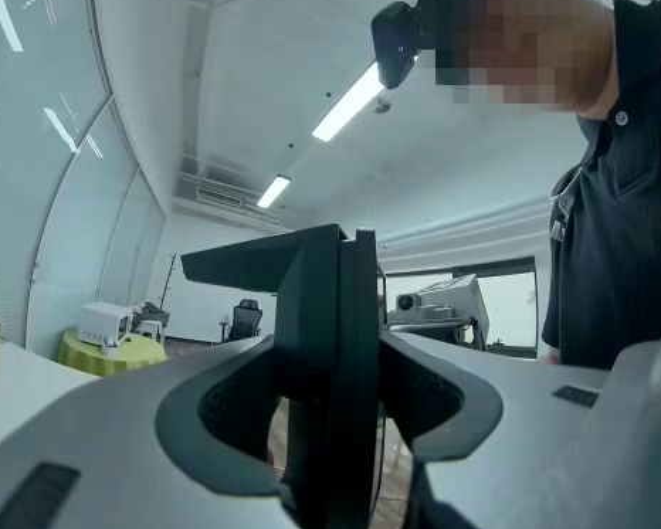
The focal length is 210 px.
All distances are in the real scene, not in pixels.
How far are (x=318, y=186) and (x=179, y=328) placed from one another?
3538 millimetres

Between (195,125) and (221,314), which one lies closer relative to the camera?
(195,125)

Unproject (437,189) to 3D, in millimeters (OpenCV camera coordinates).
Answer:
(1261, -851, 2238)

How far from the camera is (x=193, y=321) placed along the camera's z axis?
3554 millimetres

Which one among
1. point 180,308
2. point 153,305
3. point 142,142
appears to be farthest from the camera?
point 180,308

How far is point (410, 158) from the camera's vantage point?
8.341 ft

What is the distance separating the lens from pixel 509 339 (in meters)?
1.726

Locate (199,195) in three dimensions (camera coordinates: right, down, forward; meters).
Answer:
(-2.338, -1.170, 3.301)

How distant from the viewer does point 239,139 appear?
8.577 ft

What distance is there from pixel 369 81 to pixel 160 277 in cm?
417.3

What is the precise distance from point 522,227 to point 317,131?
6.855 feet

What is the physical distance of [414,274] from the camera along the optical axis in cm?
273.4

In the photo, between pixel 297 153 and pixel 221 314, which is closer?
pixel 297 153

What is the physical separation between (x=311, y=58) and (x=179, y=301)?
4.135 metres

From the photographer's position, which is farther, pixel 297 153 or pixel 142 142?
pixel 297 153

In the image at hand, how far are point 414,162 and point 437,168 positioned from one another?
14.28 inches

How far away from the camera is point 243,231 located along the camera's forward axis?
4.210m

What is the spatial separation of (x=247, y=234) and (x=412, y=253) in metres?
3.266

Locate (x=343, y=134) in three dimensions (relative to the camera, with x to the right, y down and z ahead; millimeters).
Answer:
(166, -1575, 2282)

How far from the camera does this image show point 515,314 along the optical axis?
67.64 inches

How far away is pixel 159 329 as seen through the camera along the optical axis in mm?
2145

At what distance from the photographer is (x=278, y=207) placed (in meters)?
4.253

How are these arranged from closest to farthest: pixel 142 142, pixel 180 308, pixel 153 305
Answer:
pixel 142 142 → pixel 153 305 → pixel 180 308
